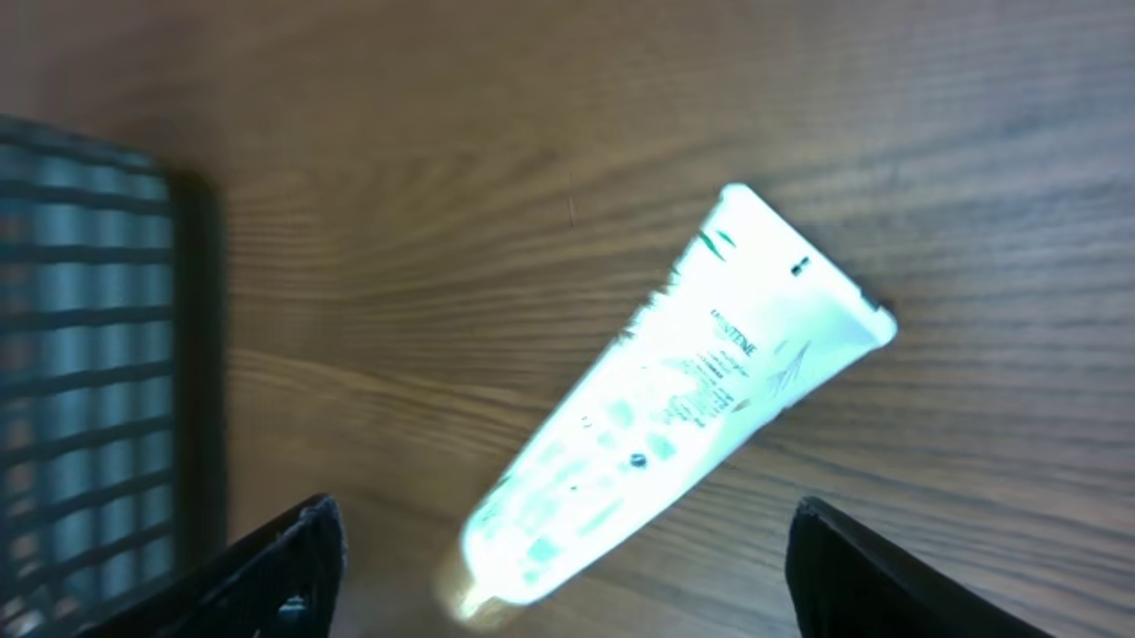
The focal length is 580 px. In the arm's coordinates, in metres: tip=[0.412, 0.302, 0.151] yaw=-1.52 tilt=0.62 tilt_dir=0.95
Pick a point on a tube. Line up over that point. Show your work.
Tube: pixel (758, 321)
Spot straight below the gripper: (741, 395)
Gap right in the picture ≈ 0.005 m
Gap up in the picture ≈ 0.027 m
Picture right, in the arm's axes = (cos(yaw), sin(yaw)) = (cos(-1.52), sin(-1.52)) = (0.051, -0.999)
Picture up, in the arm's axes = (-sin(yaw), cos(yaw)) = (0.999, 0.051)
Move = gap right × picture right + gap up × picture up = 0.005 × (0.051, -0.999) + 0.027 × (0.999, 0.051) = (0.027, -0.004) m
New position = tip + move = (0.412, 0.302) + (0.027, -0.004) = (0.439, 0.298) m
Length of the move = √(0.027² + (-0.004)²) = 0.027 m
Lined up already (within 0.02 m)? 0.027 ≥ 0.02, so no
